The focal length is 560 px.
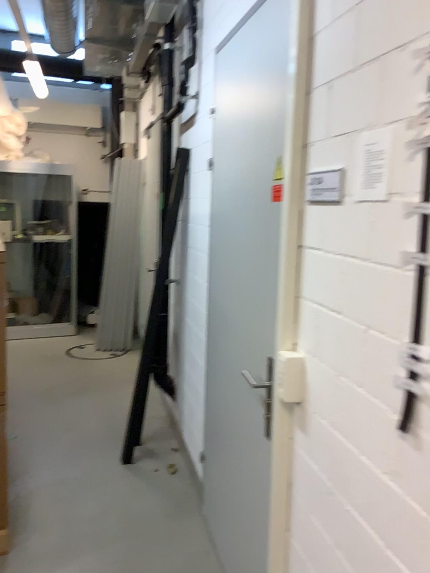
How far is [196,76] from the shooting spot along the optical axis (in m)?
3.07

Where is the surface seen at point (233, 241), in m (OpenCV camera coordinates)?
(0.08, -0.19, 2.32)

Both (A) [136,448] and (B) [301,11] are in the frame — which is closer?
(B) [301,11]

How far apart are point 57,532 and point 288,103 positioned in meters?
2.27

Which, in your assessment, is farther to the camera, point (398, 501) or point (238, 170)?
point (238, 170)

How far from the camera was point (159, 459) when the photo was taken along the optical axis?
137 inches

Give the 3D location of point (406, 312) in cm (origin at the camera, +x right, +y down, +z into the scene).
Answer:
(38, 5, 111)

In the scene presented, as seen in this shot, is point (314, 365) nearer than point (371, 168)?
No

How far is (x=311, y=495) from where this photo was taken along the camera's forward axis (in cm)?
158

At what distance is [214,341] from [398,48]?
1.77 meters

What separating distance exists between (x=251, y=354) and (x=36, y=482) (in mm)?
1774

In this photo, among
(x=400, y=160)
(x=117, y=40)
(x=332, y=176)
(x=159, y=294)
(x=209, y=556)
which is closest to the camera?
(x=400, y=160)

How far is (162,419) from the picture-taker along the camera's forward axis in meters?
3.99

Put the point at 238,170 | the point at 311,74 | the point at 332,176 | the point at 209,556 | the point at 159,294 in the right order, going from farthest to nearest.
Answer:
1. the point at 159,294
2. the point at 209,556
3. the point at 238,170
4. the point at 311,74
5. the point at 332,176

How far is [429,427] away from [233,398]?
53.2 inches

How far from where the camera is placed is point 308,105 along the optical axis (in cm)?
157

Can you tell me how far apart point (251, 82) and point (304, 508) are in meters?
1.47

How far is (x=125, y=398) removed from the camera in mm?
4537

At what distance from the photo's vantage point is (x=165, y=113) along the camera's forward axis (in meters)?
3.89

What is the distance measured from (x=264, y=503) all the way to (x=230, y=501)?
0.50m

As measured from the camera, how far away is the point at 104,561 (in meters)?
2.54

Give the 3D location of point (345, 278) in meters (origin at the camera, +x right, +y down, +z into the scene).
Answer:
(0.32, -0.02, 1.37)

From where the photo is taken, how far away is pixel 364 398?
1.29 m
